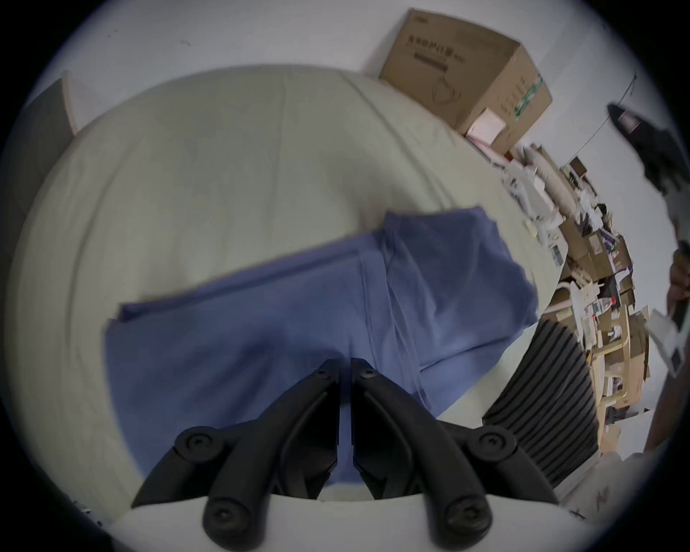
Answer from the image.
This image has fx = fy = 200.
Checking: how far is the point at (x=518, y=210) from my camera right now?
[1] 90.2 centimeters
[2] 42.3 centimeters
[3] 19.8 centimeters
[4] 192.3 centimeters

[2]

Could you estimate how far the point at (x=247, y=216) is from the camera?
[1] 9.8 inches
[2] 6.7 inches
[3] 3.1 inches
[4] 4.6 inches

[2]

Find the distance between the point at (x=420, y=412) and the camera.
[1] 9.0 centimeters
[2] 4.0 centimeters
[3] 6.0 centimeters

[3]

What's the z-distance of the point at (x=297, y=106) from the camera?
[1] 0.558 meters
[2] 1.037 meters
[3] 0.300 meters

[3]

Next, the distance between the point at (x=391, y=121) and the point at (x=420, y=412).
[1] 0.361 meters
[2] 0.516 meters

[2]

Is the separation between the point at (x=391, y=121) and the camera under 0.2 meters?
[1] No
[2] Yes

[1]

